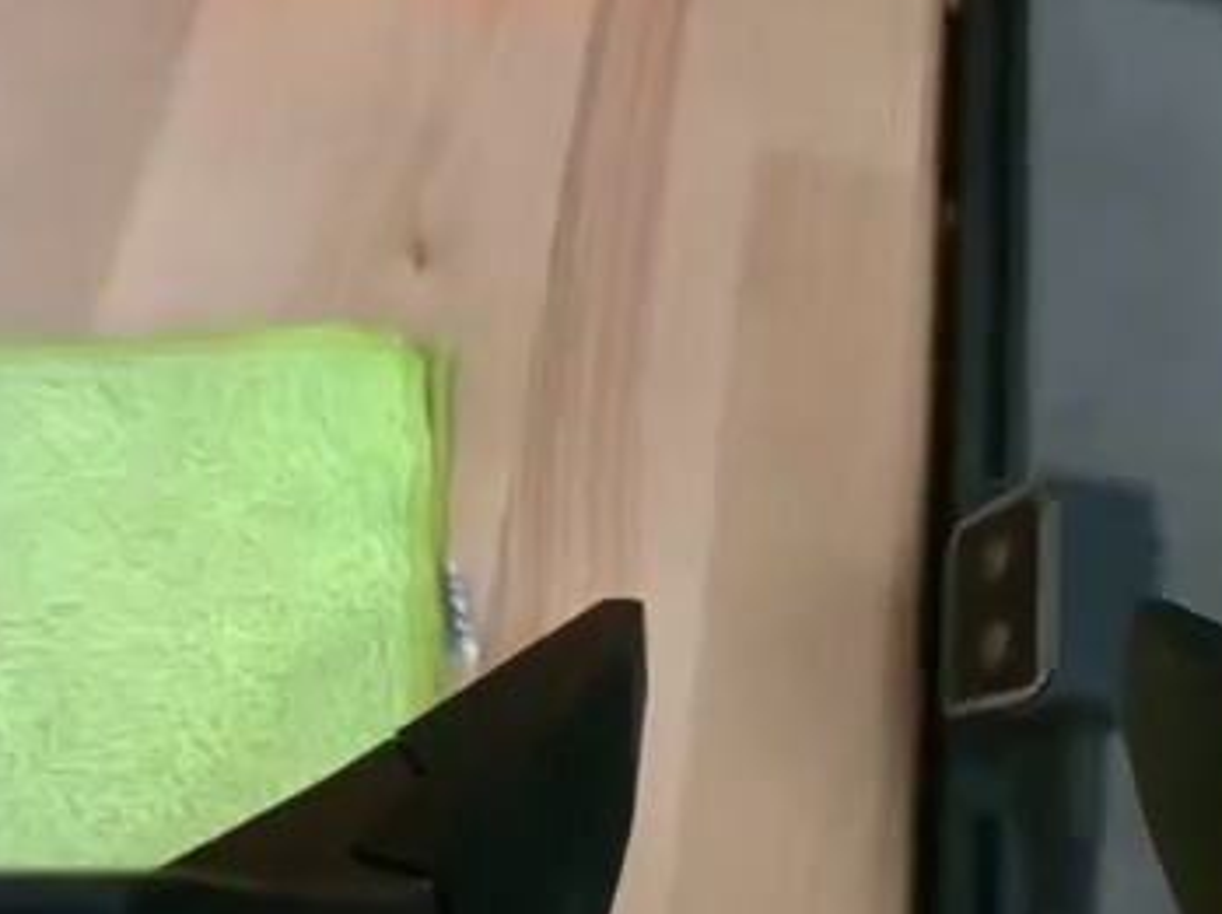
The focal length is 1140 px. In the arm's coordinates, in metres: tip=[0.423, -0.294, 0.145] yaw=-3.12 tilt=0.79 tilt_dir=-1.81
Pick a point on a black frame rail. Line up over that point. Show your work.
Black frame rail: at (978, 250)
Spot straight below the gripper: (660, 826)
Error right in the image: about 0.077 m
Error up in the image: about 0.149 m
Image right, in the arm's axes = (cos(yaw), sin(yaw)) = (cos(-3.12), sin(-3.12)) = (-1.000, -0.022)
Image up, in the arm's axes = (-sin(yaw), cos(yaw)) = (0.022, -1.000)
Move = error right * image right + error up * image up = 0.077 * (-1.000, -0.022) + 0.149 * (0.022, -1.000) = (-0.074, -0.151) m
New position = tip + move = (0.423, -0.294) + (-0.074, -0.151) = (0.349, -0.445) m
Length of the move = sqrt((-0.074)^2 + (-0.151)^2) = 0.168 m
Lined up before moving (within 0.02 m)? 0.168 >= 0.02, so no
